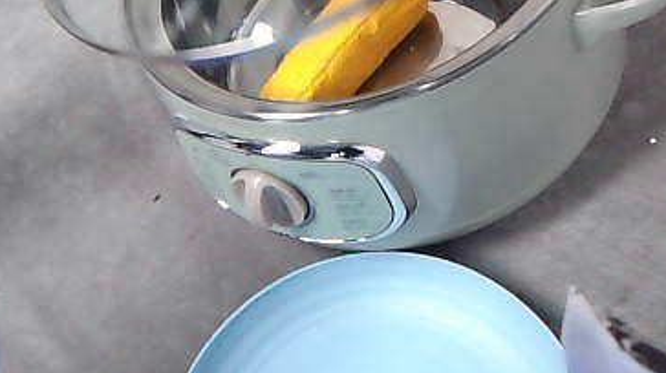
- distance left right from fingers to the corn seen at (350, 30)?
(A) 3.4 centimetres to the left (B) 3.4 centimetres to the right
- B
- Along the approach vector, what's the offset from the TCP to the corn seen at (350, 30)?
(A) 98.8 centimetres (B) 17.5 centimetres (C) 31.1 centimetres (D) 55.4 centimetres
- C
